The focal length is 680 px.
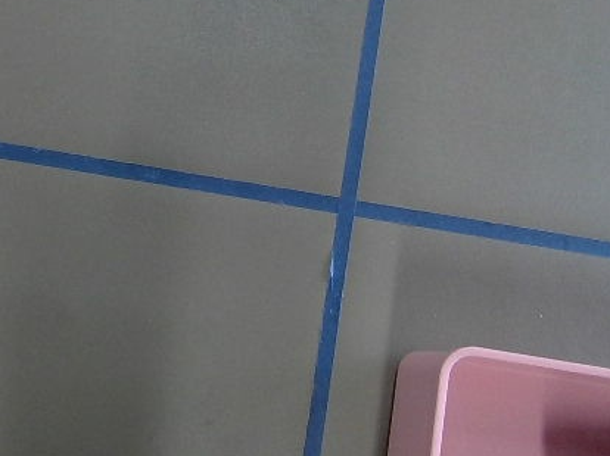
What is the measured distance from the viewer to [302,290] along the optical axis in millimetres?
409

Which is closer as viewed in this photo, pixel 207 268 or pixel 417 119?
pixel 207 268

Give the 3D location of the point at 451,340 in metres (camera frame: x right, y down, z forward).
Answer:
(0.087, 0.067, 0.418)

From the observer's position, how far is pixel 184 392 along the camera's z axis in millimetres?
394

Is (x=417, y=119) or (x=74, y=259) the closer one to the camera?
(x=74, y=259)

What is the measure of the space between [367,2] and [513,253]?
0.182 metres

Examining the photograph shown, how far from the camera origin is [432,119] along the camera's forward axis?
43.0cm

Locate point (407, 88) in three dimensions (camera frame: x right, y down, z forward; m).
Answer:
(0.064, -0.087, 0.430)

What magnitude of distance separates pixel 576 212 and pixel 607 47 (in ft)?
0.364

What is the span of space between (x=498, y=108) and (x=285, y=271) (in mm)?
170

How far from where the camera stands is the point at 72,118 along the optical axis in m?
0.400

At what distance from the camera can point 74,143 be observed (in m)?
0.399

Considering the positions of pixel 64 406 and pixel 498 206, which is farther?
pixel 498 206

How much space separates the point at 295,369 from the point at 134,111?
0.183 metres

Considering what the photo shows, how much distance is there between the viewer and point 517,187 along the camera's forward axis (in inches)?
17.06

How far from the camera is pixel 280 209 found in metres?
0.412

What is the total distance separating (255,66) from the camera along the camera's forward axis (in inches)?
16.48

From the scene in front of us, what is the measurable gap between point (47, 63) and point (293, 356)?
0.231 metres

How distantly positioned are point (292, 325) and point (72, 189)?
0.505 ft

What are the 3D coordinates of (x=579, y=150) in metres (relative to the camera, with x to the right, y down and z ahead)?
(0.172, -0.049, 0.441)

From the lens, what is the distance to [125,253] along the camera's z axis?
0.397 meters
